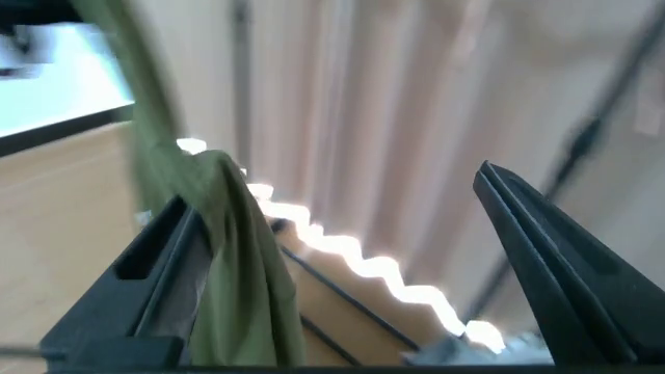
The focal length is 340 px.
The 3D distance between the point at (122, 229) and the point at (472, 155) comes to 121 cm.
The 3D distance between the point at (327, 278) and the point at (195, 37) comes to 91 cm.
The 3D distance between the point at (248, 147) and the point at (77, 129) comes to 107 cm.
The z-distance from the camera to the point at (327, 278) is 114 cm.
